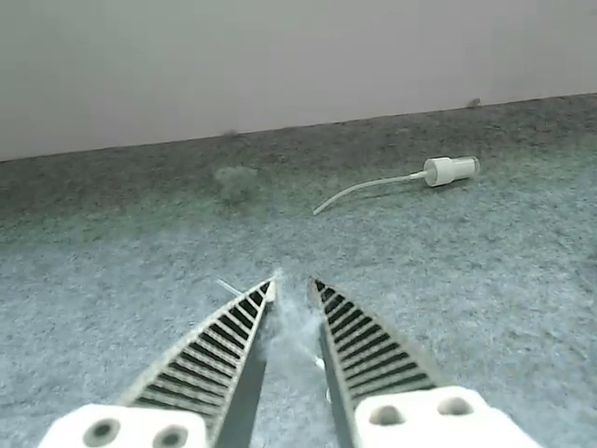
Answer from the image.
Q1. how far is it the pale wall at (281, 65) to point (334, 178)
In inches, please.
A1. Approximately 5.3 inches

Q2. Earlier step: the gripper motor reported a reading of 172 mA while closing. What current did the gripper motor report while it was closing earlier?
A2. 172 mA

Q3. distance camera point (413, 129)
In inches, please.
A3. Approximately 17.2 inches

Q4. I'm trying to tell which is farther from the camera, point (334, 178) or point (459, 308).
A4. Point (334, 178)

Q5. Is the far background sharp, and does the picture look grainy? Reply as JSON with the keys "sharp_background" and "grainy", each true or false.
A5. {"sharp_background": false, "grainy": true}

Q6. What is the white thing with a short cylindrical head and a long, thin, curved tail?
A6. It looks like a pump or spray nozzle top with its dip tube attached.

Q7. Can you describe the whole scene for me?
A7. A ribbed two-finger gripper reaches in from the bottom over a speckled grey carpet-like surface, with a wispy, whitish, blurry material between its fingertips. A white nozzle-like piece with a thin curved tube lies further back on the right. A plain pale wall runs across the top.

